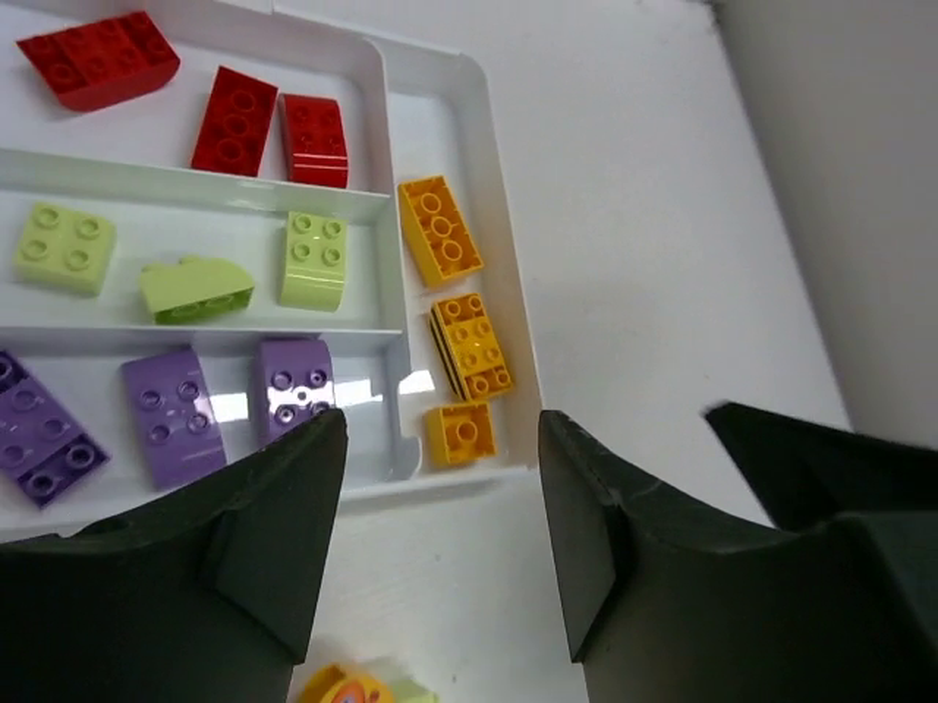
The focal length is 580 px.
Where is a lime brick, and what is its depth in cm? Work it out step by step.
Position in the image: (66, 245)
Edge pixels: (55, 286), (75, 211)
Span in pixels = √((75 − 55)² + (286 − 211)²) = 78 px
True span ≈ 3.5 cm
Depth = focal length × true span ÷ span in pixels = 580 × 3.5 ÷ 78 = 26.0 cm
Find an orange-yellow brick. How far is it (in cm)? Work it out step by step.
Position in the image: (441, 245)
Edge pixels: (413, 180), (456, 278)
Span in pixels = √((456 − 413)² + (278 − 180)²) = 107 px
True span ≈ 6.5 cm
Depth = focal length × true span ÷ span in pixels = 580 × 6.5 ÷ 107 = 35.2 cm
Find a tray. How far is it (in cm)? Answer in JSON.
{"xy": [412, 98], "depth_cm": 38.7}
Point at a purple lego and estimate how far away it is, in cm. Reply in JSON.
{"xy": [47, 450], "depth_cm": 23.1}
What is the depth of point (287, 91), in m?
0.344
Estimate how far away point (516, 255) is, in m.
0.347
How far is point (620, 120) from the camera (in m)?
0.496
